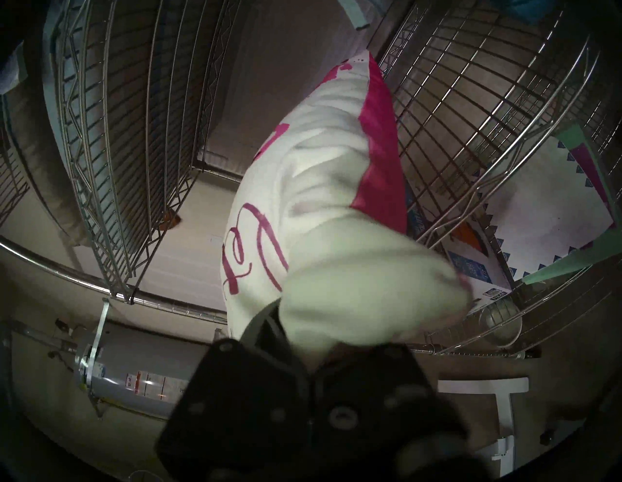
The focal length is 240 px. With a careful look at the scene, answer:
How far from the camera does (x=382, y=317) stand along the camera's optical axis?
7.7 cm

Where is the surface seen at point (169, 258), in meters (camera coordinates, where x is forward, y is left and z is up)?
(1.178, 0.717, -0.124)

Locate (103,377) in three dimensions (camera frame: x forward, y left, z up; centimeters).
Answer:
(137.1, 148.5, -103.8)

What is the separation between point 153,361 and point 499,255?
219.1 cm

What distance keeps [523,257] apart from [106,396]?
97.83 inches

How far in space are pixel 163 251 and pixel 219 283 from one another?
1.187ft

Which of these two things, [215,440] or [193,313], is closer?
[215,440]

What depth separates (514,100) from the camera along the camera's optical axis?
0.54 m

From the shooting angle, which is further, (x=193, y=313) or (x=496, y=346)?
(x=496, y=346)

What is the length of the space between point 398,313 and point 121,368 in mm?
2188

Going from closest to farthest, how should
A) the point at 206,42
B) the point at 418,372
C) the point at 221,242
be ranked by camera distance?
the point at 418,372 < the point at 206,42 < the point at 221,242

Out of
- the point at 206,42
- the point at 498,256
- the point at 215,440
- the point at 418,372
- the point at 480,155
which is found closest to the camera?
the point at 215,440

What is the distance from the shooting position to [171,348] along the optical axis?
5.896 ft

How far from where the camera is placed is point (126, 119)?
0.25m

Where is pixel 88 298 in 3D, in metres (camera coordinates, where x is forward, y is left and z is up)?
(1.512, 1.666, -0.487)

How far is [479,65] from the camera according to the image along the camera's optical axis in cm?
22.0

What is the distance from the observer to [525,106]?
503mm

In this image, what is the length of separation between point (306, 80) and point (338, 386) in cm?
75.2

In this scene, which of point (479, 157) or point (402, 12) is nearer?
point (402, 12)

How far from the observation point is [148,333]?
184.1 cm

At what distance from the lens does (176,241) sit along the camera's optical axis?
1.06m

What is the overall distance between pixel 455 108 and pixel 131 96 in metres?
0.76

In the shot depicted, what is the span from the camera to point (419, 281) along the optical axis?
7.9cm
